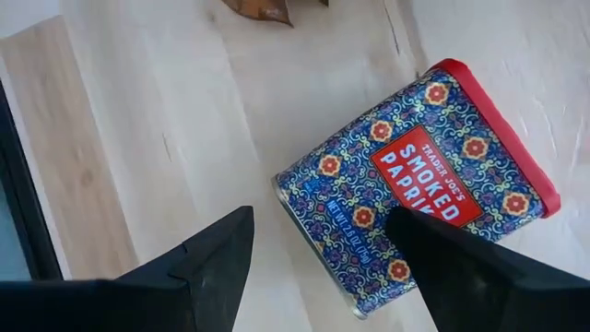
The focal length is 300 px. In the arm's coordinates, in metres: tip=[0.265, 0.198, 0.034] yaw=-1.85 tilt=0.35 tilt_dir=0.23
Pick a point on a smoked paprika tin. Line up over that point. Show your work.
Smoked paprika tin: pixel (429, 155)
Going straight down, the gripper lands at: (329, 216)
Offset right in the picture ≈ 0.035 m
Offset up in the picture ≈ 0.023 m
Picture right, in the arm's axes = (cos(yaw), sin(yaw)) = (cos(-1.85), sin(-1.85)) = (-0.276, -0.961)
Picture up, in the arm's axes = (-sin(yaw), cos(yaw)) = (0.961, -0.276)
Move = offset right × picture right + offset up × picture up = 0.035 × (-0.276, -0.961) + 0.023 × (0.961, -0.276) = (0.012, -0.040) m
Target = tip + move = (0.265, 0.198) + (0.012, -0.040) = (0.277, 0.158) m
Length of the move = √(0.012² + (-0.040)²) = 0.042 m
Lined up before the move (within 0.02 m)? 0.042 ≥ 0.02, so no
